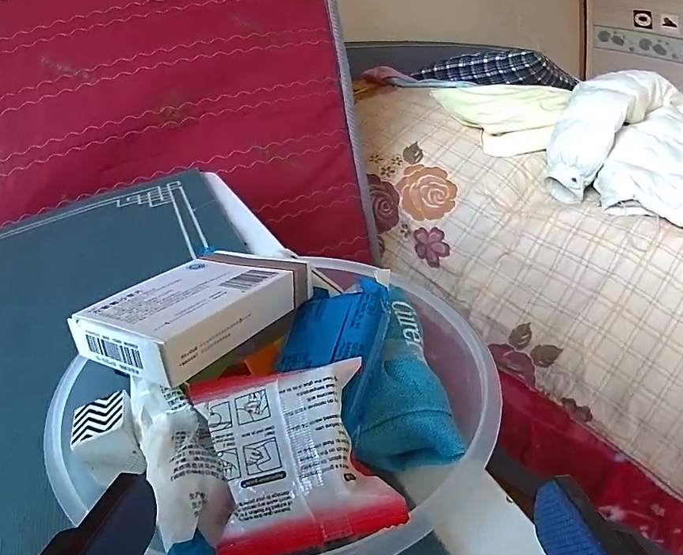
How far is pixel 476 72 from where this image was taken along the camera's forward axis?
1.164 m

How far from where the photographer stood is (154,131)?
2.335ft

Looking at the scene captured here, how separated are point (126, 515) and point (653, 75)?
4.305ft

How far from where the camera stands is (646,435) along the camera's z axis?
0.668 metres

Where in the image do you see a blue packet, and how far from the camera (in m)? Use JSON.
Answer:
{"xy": [398, 374], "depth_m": 0.219}

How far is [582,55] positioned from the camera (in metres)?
2.961

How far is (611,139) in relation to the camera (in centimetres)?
82.0

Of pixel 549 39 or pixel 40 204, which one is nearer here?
pixel 40 204

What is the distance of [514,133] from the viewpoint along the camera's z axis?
0.967 m

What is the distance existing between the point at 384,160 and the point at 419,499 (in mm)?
912

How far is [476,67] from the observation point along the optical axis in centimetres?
116.3

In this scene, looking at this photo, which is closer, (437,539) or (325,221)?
(437,539)

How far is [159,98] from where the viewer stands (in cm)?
70.7

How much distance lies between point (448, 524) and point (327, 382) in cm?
9.1

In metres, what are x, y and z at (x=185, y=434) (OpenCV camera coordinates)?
(-0.064, 0.062, 0.183)

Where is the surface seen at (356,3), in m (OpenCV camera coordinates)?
(0.061, -1.186, 1.865)

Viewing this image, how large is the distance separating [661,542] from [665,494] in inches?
4.37

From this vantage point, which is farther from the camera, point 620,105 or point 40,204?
point 620,105
